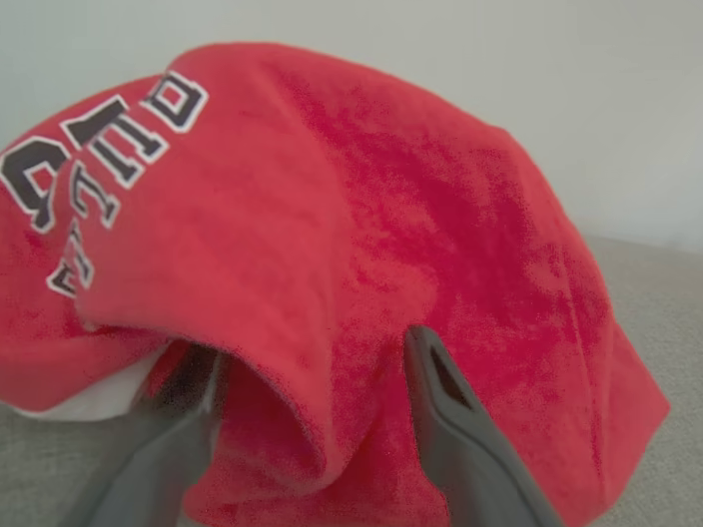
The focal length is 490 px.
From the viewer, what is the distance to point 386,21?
331mm

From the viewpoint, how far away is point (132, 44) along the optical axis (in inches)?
11.41

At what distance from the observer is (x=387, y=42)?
1.119ft

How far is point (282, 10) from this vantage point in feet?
1.00

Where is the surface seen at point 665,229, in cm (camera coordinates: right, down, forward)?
(37.3, -4.1, 60.3)

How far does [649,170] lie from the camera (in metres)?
0.52

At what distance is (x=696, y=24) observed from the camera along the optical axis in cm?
41.1

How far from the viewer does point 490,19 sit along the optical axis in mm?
353

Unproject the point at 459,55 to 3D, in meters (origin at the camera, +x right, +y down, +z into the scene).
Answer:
(0.075, -0.149, 0.365)

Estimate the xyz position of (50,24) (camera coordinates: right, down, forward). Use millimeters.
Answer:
(-169, -134, 268)

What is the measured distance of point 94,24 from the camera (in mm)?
276

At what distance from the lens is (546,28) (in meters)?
0.37
